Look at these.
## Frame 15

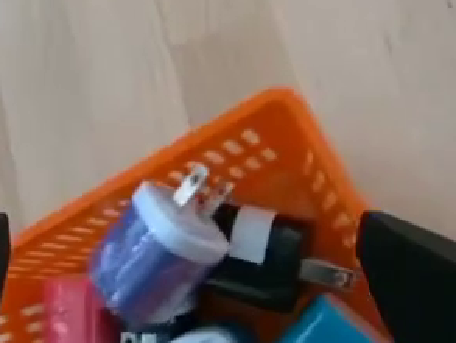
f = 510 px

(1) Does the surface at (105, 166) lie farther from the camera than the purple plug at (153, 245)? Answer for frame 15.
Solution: Yep
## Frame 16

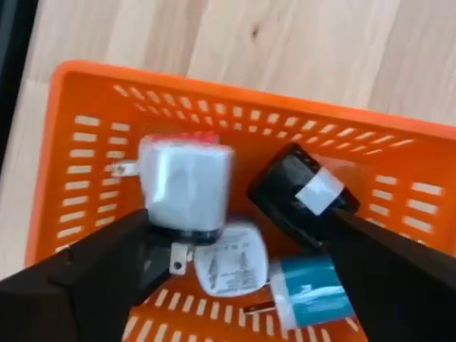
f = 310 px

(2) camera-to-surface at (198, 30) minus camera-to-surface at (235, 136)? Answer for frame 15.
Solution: Relative to the surface at (235, 136), the surface at (198, 30) is further back by 0.055 m.
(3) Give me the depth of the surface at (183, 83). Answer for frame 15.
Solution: The surface at (183, 83) appears at a camera distance of 0.215 m.
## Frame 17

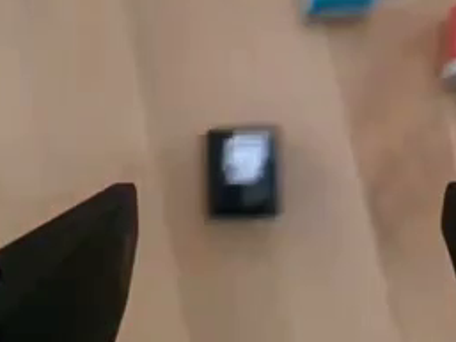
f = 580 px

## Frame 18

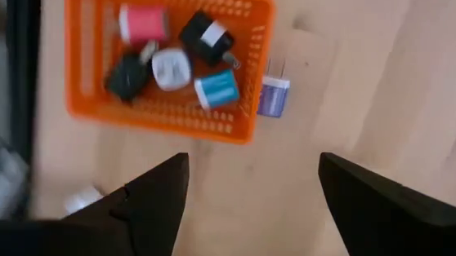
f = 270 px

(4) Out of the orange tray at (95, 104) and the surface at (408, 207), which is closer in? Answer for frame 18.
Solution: Checking the orange tray at (95, 104) against the surface at (408, 207), the one with less depth is the surface at (408, 207).
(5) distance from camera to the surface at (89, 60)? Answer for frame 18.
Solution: The distance between the lens and the surface at (89, 60) is 0.220 m.
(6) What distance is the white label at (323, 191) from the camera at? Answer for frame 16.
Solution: The photo places the white label at (323, 191) at a depth of 0.124 m.
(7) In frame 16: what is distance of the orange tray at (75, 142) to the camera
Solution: The orange tray at (75, 142) has a depth from the camera of 0.119 m.
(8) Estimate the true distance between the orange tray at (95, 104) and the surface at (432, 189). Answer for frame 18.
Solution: The actual distance between the orange tray at (95, 104) and the surface at (432, 189) is close to 0.335 m.
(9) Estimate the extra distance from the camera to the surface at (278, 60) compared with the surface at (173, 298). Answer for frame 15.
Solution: The surface at (278, 60) is farther from the camera than the surface at (173, 298) by 0.046 m.
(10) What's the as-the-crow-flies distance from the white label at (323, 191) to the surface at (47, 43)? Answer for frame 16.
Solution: Straight-line distance, the white label at (323, 191) to the surface at (47, 43): 0.160 m.
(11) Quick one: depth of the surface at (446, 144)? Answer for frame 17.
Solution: The depth of the surface at (446, 144) is 0.269 m.
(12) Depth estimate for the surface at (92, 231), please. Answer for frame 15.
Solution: Measured from the camera, the surface at (92, 231) is 0.181 m away.
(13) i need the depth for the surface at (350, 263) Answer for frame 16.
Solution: The depth of the surface at (350, 263) is 0.091 m.
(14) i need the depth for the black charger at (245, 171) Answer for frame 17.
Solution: The scene depth at the black charger at (245, 171) is 0.230 m.
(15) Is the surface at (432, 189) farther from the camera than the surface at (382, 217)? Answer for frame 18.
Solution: Yep
